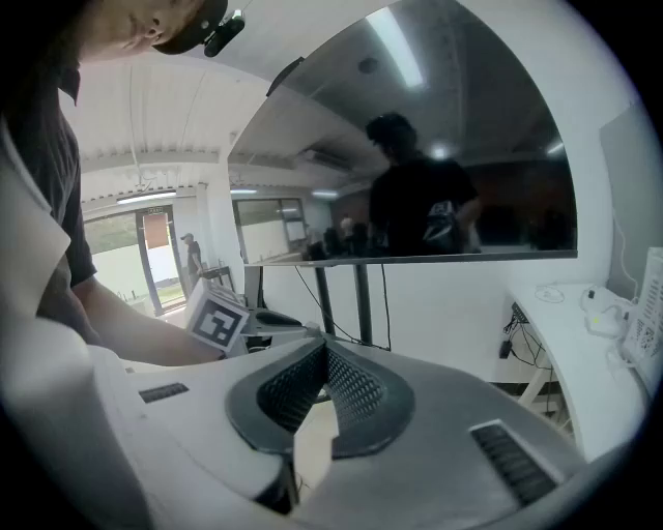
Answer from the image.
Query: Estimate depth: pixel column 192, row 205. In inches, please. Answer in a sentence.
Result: Pixel column 192, row 205 sits 95.7 in from the camera.
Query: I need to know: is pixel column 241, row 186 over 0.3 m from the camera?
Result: yes
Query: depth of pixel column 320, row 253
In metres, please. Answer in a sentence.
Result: The camera sees pixel column 320, row 253 at a depth of 0.445 m.
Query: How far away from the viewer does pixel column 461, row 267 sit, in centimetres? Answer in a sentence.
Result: Along the camera's viewing axis, pixel column 461, row 267 is 61.7 cm out.
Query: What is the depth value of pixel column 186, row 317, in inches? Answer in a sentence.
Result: Looking through the camera, pixel column 186, row 317 is about 6.2 in away.
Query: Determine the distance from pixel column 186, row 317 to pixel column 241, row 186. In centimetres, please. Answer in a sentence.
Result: Pixel column 241, row 186 lies at a distance from pixel column 186, row 317 of about 76.0 cm.
